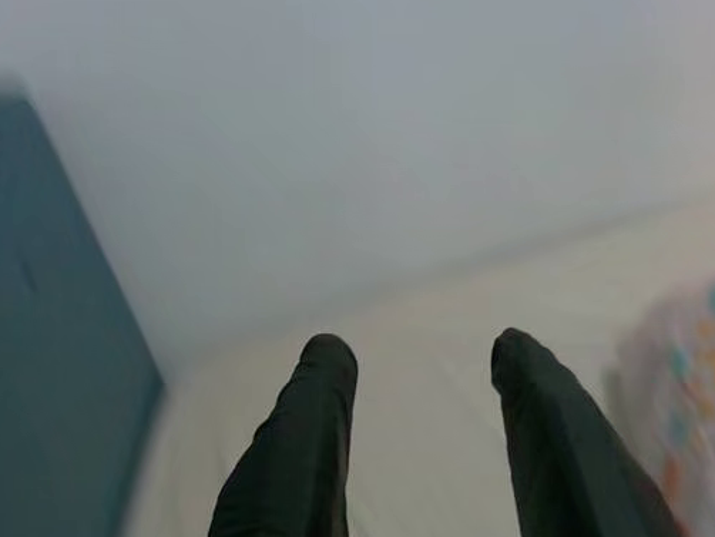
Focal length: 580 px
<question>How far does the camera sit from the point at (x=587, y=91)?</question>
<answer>86.8 cm</answer>
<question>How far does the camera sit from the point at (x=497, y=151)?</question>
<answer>87.6 cm</answer>
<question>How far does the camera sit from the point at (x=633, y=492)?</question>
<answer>6.5 cm</answer>
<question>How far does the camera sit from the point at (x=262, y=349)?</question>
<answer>82.7 cm</answer>
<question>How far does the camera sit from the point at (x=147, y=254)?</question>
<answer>85.0 cm</answer>
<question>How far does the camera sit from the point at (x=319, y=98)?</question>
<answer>82.6 cm</answer>
